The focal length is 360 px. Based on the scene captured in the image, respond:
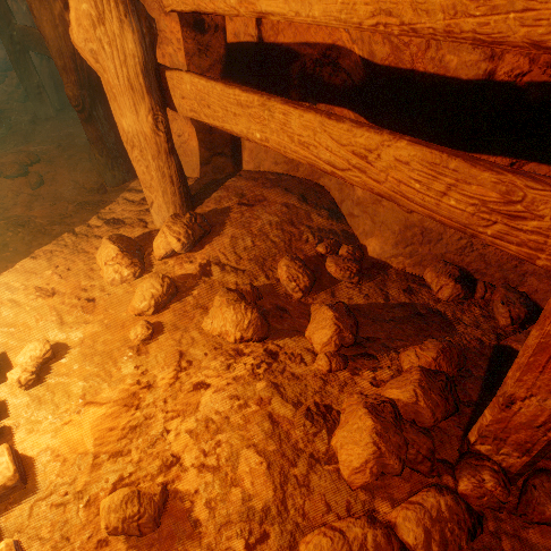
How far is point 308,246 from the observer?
2.60 meters

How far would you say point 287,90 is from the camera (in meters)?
2.60

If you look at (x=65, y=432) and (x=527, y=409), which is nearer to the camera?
(x=527, y=409)

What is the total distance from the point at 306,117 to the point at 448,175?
67 centimetres

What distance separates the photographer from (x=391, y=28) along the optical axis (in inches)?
47.5

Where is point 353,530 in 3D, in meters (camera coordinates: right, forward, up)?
(0.25, 1.09, -0.81)

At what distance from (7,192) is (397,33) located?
153 inches

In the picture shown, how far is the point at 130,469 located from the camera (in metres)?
1.45

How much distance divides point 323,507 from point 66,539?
38.6 inches

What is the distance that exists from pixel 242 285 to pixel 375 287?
862mm

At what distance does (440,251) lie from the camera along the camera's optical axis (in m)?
2.25

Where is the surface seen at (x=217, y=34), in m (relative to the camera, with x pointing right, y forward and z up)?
(-0.41, 2.70, 1.67)

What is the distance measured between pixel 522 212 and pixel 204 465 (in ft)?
4.70

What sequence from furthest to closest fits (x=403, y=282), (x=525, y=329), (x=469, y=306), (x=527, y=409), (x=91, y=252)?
(x=91, y=252)
(x=403, y=282)
(x=469, y=306)
(x=525, y=329)
(x=527, y=409)

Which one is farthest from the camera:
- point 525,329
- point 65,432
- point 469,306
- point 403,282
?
point 403,282

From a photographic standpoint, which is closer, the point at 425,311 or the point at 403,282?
the point at 425,311

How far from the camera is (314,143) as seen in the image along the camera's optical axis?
64.8 inches

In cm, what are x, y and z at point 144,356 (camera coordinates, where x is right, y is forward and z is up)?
(-74, 199, -46)

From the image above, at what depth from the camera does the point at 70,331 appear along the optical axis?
7.27 ft

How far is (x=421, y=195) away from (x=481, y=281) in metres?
1.14

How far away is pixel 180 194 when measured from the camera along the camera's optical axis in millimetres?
2793

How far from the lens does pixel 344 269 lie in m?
2.36

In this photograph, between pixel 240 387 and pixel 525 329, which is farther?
pixel 525 329
